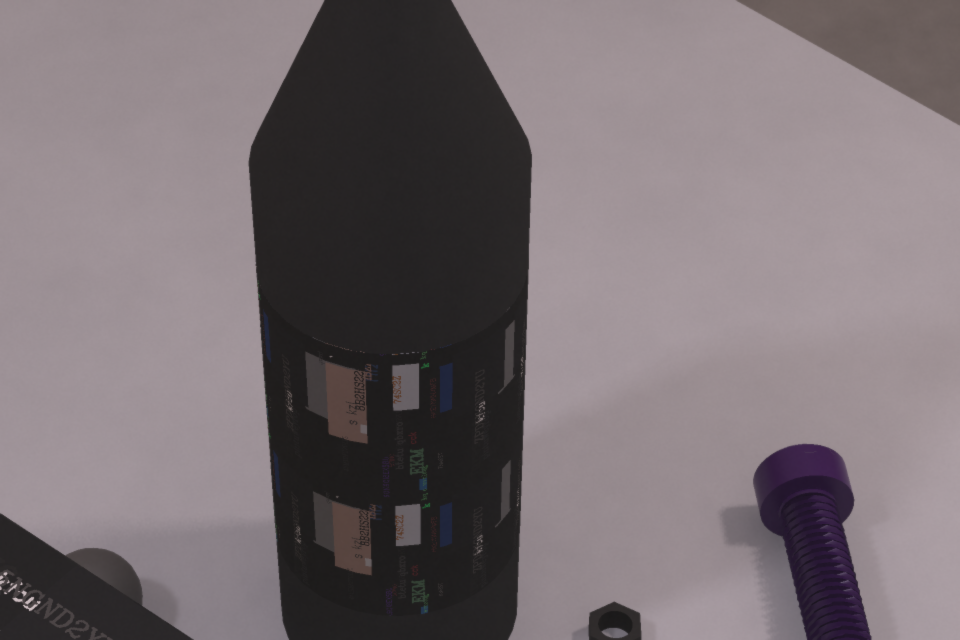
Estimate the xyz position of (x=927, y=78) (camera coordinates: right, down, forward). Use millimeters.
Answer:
(393, -212, 2111)

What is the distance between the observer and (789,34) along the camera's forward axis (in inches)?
39.08

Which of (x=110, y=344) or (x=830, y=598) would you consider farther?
(x=110, y=344)

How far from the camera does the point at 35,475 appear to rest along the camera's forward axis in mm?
812

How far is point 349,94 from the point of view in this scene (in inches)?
23.80

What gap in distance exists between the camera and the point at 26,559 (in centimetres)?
51.6

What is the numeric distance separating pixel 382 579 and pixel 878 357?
0.235m

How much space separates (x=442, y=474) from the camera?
67.9 cm

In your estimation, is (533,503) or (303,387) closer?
(303,387)

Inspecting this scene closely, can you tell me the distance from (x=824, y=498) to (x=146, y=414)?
23.5 cm

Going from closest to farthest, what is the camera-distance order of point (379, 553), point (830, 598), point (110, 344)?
point (379, 553), point (830, 598), point (110, 344)

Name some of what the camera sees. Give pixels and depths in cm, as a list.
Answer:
- nut (614,620): 76.5 cm

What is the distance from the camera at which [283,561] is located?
73.6 centimetres

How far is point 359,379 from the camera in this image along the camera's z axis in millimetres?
650

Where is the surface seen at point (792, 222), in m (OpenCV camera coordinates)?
(0.118, -0.037, 0.908)

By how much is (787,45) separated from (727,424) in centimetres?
21.9

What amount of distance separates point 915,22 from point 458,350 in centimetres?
159.7

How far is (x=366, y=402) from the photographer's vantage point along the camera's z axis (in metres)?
0.656
